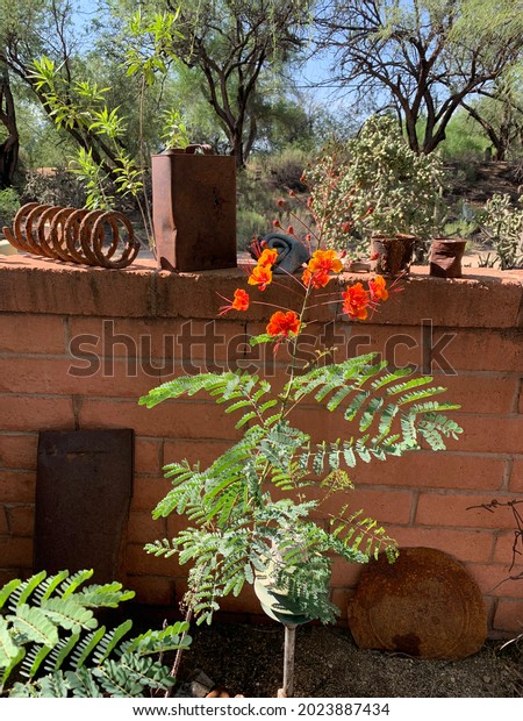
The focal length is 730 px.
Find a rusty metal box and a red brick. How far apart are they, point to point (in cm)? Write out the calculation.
Rusty metal box: at (194, 211), depth ≈ 154.7 cm
Red brick: at (164, 341), depth ≈ 159.6 cm
Difference in the image plane ≈ 28.3 cm
Depth difference = 159.6 - 154.7 = 4.9 cm
Straight-line distance = sqrt(difference in the image plane^2 + depth difference^2) = sqrt(28.3^2 + 4.9^2) = 28.7 cm
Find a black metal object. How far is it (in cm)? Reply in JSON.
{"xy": [83, 500], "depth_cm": 163.7}
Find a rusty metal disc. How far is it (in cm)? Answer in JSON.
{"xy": [418, 606], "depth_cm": 168.8}
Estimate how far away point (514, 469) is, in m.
1.636
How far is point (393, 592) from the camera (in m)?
1.694
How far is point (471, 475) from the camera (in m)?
1.648
